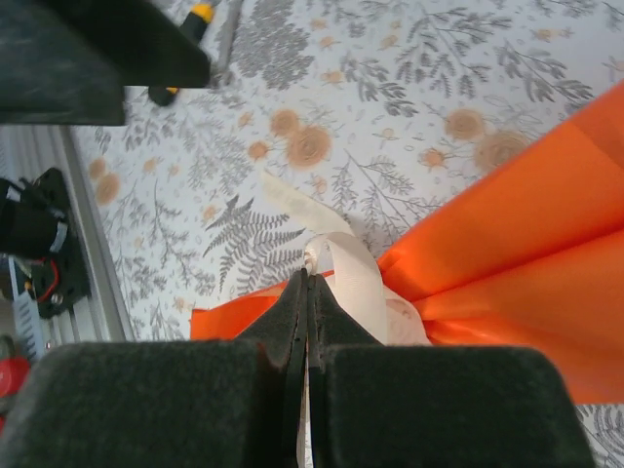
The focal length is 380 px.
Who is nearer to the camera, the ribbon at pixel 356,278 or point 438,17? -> Depth-wise, of the ribbon at pixel 356,278 and point 438,17, the nearer is the ribbon at pixel 356,278.
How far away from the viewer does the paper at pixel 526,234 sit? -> Measured from the camera, the paper at pixel 526,234 is 20.2 cm away.
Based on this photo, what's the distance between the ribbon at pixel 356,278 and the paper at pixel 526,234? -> The estimated distance from the paper at pixel 526,234 to the ribbon at pixel 356,278 is 9.6 cm.
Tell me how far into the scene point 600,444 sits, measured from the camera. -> The photo places point 600,444 at a depth of 23.3 cm.
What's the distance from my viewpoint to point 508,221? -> The distance between the lens and point 508,221 is 20.3 cm.
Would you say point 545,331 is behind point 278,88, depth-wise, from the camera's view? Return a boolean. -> false
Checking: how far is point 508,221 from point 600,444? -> The straight-line distance between point 508,221 and point 600,444 is 15.6 cm.
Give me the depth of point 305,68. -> The distance from the camera to point 305,68 is 40.2 cm.
